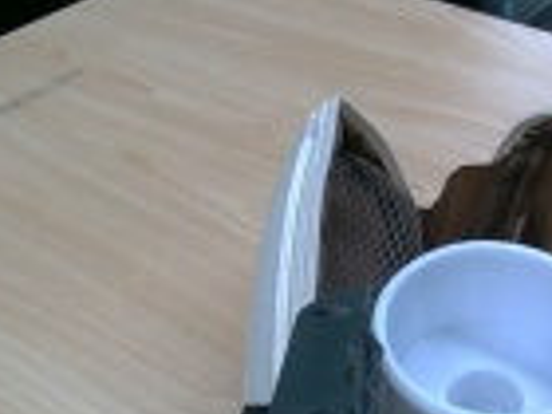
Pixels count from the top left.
### farther from camera: the spot at (266, 112) or the spot at (356, 258)? Tell me briefly.
The spot at (266, 112), by depth.

### is the spot at (195, 218) closer than 9 inches to the camera
No.

### Of the spot at (380, 380) and the spot at (242, 128), which sits deeper in the scene? Tell me briefly.
The spot at (242, 128) is deeper.

### What's the camera depth reading for the spot at (1, 254)? Tell me briefly.
Its depth is about 15.8 inches.

### Can you tell how far the spot at (538, 61) is from the camera? Tell me briefly.
Somewhere near 19.9 inches.

